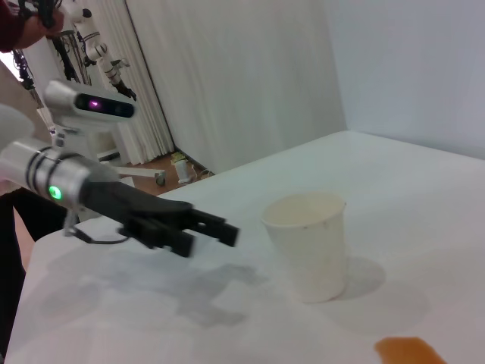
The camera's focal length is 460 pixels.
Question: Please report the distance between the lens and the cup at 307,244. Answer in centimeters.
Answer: 37.7 cm.

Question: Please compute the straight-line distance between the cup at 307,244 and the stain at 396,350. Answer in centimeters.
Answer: 10.1 cm.

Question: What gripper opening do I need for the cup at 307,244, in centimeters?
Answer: 6.0 cm.

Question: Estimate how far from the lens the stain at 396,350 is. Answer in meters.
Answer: 0.336 m.

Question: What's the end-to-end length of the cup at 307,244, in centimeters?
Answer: 9.8 cm.

